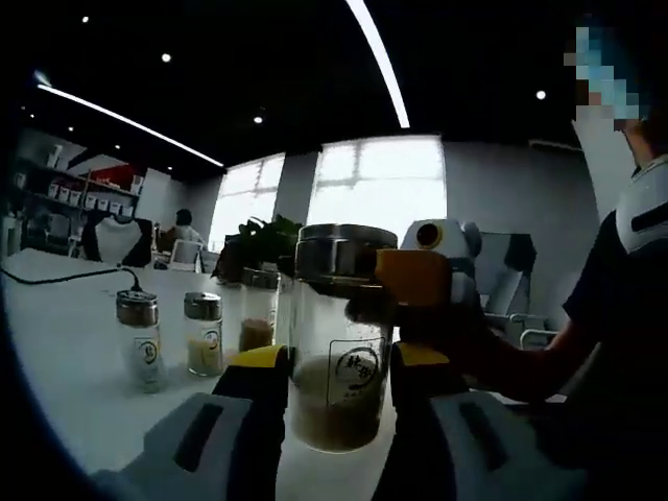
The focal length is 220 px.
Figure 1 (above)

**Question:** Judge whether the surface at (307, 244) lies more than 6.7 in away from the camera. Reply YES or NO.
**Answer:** NO

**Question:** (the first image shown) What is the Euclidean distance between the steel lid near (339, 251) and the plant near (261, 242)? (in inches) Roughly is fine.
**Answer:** 37

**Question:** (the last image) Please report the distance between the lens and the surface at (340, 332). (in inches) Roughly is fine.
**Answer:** 4

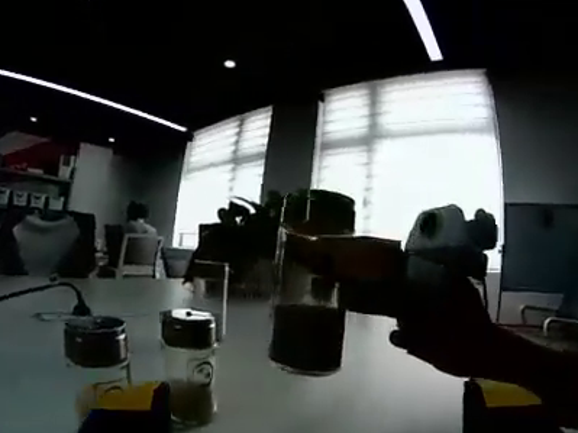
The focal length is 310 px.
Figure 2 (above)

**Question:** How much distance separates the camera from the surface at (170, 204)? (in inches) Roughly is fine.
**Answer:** 171

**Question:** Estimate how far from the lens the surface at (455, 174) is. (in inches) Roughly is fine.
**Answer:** 85

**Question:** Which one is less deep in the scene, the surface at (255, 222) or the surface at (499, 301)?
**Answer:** surface at (255, 222)

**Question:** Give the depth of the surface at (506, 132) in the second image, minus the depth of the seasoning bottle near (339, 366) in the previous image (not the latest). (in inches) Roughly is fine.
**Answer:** 72

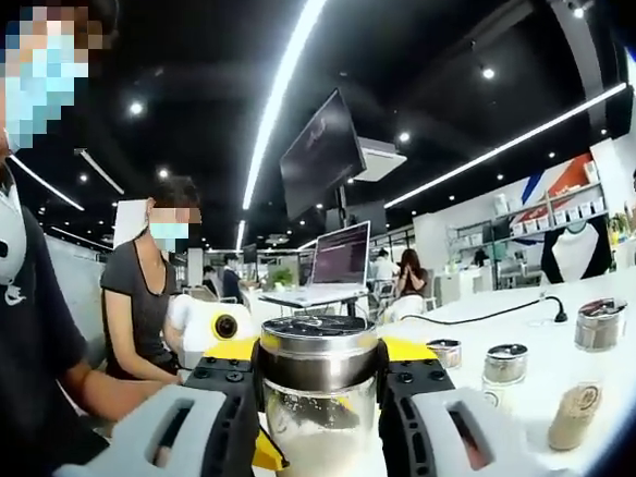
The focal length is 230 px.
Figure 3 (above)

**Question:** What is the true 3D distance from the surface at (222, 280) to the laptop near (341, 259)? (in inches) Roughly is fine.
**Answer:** 118

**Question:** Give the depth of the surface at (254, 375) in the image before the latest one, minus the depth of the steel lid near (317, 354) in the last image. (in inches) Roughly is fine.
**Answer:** 9

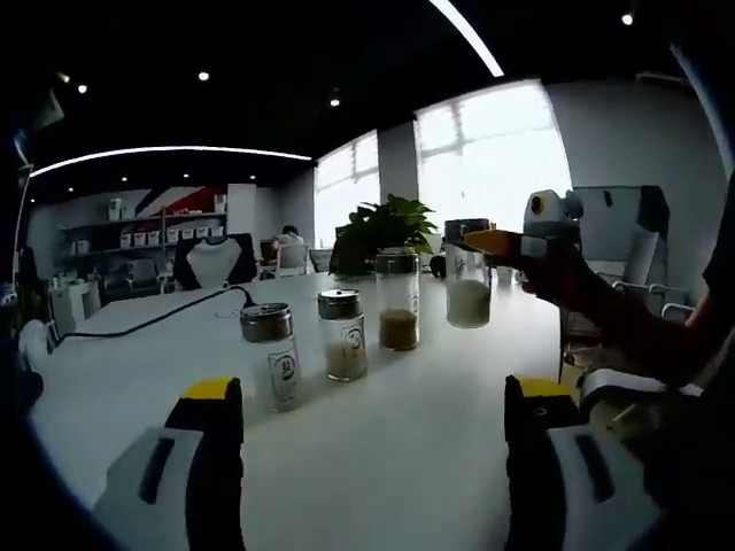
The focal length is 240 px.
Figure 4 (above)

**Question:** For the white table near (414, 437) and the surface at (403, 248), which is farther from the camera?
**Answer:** surface at (403, 248)

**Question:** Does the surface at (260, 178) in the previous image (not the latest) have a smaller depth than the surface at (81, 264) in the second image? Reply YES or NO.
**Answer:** NO

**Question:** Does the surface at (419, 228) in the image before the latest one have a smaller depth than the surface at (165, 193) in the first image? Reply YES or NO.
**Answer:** NO

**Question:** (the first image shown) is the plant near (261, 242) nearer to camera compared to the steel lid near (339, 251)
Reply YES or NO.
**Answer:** NO

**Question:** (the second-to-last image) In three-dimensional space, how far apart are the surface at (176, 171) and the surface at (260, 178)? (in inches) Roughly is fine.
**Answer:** 67

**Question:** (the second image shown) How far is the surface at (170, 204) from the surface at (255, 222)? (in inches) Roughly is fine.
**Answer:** 146

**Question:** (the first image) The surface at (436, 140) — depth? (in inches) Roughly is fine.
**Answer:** 92

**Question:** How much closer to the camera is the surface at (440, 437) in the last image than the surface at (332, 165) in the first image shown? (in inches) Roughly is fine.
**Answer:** 108

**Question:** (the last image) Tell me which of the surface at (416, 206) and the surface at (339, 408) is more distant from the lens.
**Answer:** surface at (416, 206)

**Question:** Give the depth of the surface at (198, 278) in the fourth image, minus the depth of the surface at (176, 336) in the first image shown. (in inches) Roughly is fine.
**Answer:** 28

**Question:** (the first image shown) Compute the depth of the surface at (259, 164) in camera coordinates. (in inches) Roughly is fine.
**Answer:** 137

